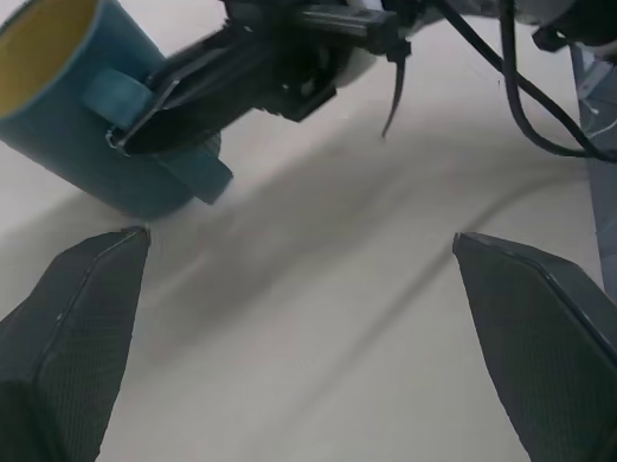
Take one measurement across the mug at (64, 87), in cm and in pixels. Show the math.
Physical span ≈ 12.2 cm
Opposite edges: (8, 19), (168, 214)
Apparent span = √((168 - 8)² + (214 - 19)²) = 252 px
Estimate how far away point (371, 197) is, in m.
0.275
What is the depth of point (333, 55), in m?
0.200
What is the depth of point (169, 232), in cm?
26.9
